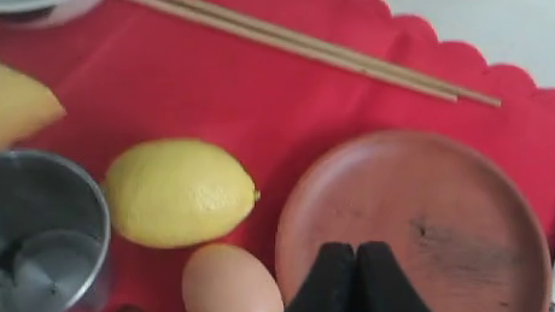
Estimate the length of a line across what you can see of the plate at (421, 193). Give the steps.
True size: about 14.8 cm
Opposite edges: (292, 194), (549, 285)
Apparent size = sqrt((549 - 292)^2 + (285 - 194)^2) = 273 px
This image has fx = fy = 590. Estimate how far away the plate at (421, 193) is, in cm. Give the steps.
Distance from the camera = focal length * true size / apparent size = 590 * 14.8 / 273 = 32.0 cm
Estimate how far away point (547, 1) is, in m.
0.45
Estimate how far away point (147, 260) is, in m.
0.31
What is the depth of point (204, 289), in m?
0.28
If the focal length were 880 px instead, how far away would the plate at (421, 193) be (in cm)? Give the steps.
Distance from the camera = focal length * true size / apparent size = 880 * 14.8 / 273 = 47.7 cm
